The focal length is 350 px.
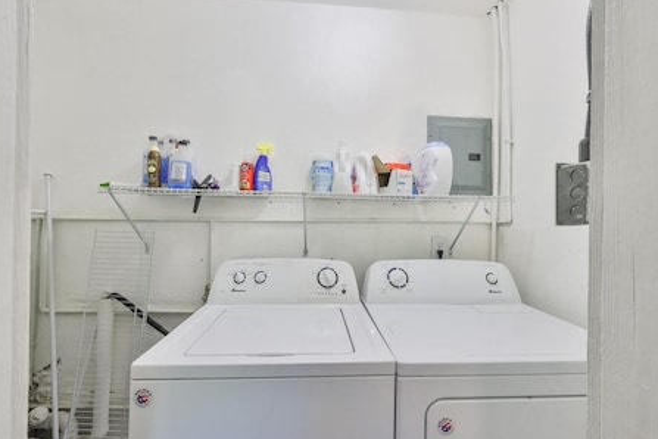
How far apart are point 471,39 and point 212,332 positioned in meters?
2.01

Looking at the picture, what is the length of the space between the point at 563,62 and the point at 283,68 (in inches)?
52.5

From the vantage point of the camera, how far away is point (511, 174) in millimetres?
1877

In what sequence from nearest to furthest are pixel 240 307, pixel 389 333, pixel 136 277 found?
pixel 389 333 → pixel 240 307 → pixel 136 277

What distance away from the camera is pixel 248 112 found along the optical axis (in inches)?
73.7

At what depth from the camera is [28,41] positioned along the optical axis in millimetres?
369

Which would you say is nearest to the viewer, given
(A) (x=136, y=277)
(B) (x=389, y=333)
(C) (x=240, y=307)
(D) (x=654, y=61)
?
(D) (x=654, y=61)

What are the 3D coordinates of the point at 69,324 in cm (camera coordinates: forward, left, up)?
(181, 134, -54)

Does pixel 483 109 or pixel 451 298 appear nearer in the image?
pixel 451 298

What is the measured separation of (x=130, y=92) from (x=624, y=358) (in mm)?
2161

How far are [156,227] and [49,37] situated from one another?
112cm

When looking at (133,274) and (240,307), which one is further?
(133,274)

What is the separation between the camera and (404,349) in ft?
3.25

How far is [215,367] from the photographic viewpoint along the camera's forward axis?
2.88ft

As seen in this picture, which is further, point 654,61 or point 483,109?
point 483,109

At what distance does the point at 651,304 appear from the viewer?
0.35 meters

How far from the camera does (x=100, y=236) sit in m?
1.82

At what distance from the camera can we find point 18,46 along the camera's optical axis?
35 centimetres

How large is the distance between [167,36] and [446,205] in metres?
1.77

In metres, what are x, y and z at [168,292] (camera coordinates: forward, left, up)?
(1.85, 0.85, -0.38)

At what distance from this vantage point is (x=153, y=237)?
183 centimetres

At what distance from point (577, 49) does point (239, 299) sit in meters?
1.77

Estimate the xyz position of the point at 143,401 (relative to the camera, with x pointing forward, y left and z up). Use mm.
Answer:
(865, 456, -446)
